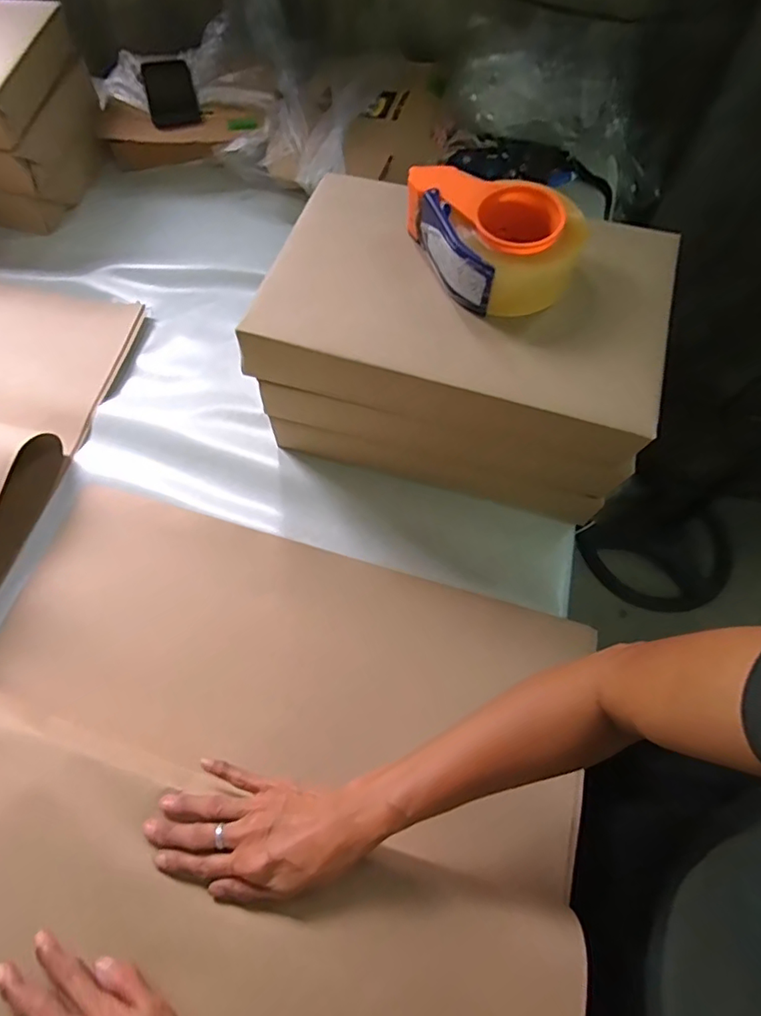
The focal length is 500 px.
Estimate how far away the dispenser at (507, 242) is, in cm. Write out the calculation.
Edges: (407, 229), (586, 229)
Real size ~ 16.5 cm
Apparent size = 586 - 407 = 179 px
Distance from the camera = focal length * real size / apparent size = 500 * 16.5 / 179 = 46.1 cm
